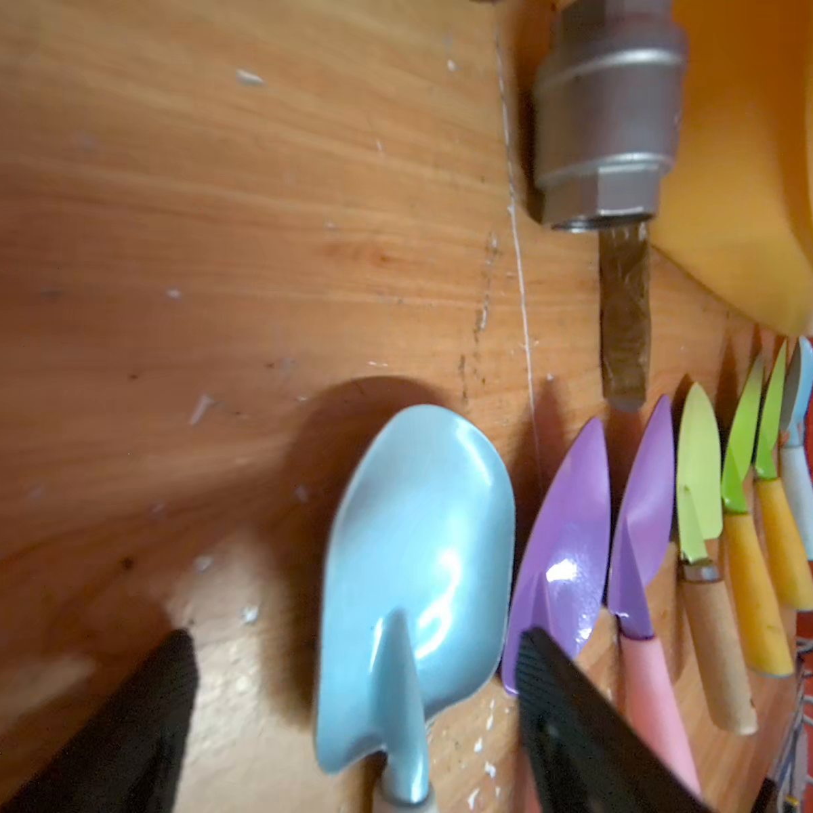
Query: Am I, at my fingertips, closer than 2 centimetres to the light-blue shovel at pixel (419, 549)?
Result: no
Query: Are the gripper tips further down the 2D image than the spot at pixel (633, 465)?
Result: yes
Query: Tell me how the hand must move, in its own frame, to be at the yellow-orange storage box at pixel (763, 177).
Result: right 14.8 centimetres, up 7.9 centimetres and forward 11.7 centimetres
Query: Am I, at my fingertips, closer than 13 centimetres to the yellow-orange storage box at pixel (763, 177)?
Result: no
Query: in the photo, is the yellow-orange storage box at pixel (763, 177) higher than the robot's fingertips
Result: yes
